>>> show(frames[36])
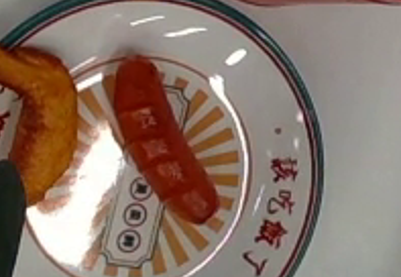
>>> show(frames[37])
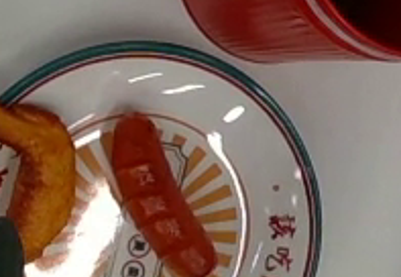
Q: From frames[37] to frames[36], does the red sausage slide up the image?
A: yes
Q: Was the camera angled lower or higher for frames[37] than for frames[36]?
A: higher
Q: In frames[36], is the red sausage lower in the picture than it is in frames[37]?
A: no
